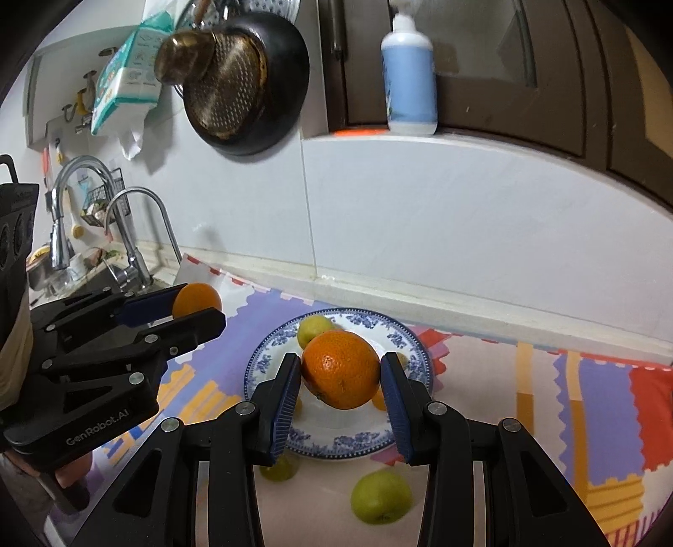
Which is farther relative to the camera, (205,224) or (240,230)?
(205,224)

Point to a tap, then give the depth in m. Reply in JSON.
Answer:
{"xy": [127, 235], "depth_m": 0.466}

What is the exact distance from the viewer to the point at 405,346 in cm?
31.3

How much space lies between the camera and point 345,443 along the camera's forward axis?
216mm

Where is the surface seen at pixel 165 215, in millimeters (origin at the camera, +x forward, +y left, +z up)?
(340, 285, 120)

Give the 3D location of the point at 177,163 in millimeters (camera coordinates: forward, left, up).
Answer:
(392, 321, 249)

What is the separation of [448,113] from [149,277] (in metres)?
0.73

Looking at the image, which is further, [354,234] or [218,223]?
[218,223]

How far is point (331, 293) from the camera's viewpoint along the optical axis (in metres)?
0.39

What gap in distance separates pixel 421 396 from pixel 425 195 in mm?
241

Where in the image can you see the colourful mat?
[589, 400]

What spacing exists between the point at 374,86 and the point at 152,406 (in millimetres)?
387

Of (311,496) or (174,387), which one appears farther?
(174,387)

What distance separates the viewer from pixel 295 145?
0.958 feet

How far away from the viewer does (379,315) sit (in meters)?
0.36

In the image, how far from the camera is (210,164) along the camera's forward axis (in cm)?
36.5

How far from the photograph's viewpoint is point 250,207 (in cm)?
38.0

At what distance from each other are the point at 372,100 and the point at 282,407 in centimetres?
36.0

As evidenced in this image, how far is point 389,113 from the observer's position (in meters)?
0.24

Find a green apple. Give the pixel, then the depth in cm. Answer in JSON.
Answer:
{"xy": [381, 497], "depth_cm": 14.3}
